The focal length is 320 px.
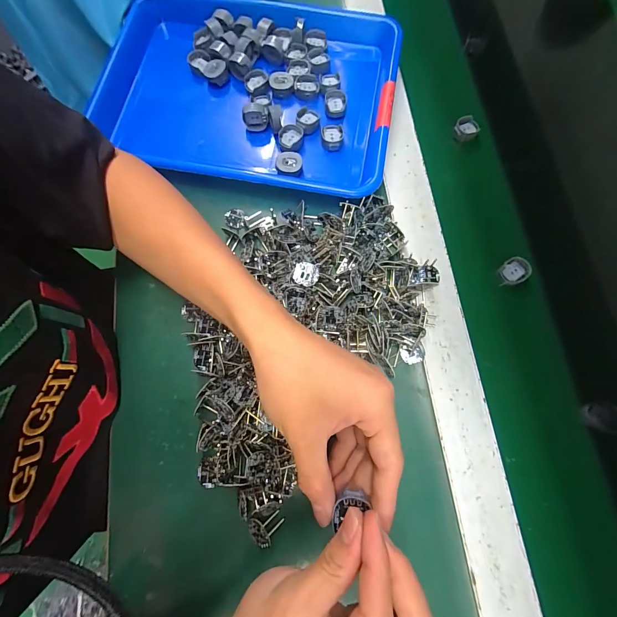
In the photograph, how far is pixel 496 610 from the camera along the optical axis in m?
0.257

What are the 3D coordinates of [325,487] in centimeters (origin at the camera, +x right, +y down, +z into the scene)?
(1.0, 10.3, 18.5)

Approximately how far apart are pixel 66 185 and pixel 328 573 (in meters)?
0.285

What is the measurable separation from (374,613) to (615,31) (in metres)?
1.372

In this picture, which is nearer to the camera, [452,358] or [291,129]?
[452,358]

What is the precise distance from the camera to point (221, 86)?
1.270ft

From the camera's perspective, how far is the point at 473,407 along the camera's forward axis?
29.6cm

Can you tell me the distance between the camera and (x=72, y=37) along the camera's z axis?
1.620 ft

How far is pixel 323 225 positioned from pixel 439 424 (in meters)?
0.224

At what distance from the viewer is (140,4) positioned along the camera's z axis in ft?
1.339

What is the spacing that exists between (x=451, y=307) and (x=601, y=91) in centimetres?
118.6

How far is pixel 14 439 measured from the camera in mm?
208

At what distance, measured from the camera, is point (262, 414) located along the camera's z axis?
0.897 ft

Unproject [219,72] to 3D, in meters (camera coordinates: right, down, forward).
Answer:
(-0.105, -0.280, 0.382)

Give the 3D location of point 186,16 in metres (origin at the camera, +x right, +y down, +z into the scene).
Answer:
(-0.158, -0.378, 0.418)

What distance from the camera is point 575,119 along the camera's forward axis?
107.2cm

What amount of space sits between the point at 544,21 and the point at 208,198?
1.282 m

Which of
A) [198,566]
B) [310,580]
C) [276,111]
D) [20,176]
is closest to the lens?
[310,580]

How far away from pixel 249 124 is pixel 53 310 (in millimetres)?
279

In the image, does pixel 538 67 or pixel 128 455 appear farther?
pixel 538 67

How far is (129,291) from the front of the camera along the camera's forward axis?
329 mm

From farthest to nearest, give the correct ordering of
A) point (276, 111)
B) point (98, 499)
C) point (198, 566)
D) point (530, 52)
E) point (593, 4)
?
point (530, 52) → point (593, 4) → point (98, 499) → point (276, 111) → point (198, 566)

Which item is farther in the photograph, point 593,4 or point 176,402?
point 593,4
